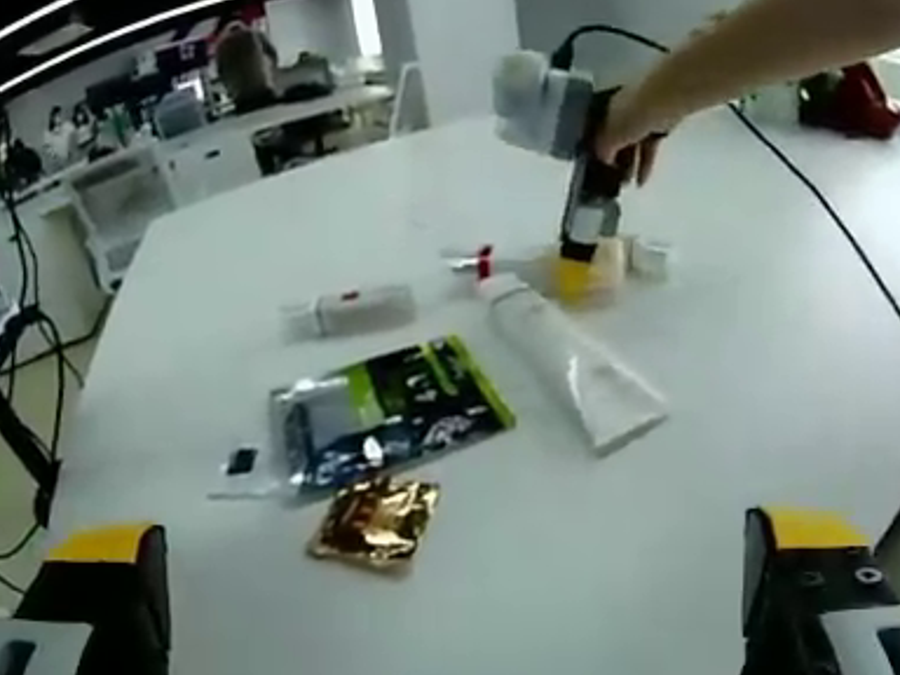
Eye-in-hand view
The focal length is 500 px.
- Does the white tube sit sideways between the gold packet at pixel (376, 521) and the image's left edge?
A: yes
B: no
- B
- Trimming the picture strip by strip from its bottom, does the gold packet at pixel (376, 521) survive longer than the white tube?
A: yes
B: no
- B
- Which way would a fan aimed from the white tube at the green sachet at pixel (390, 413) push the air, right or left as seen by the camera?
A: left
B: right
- A
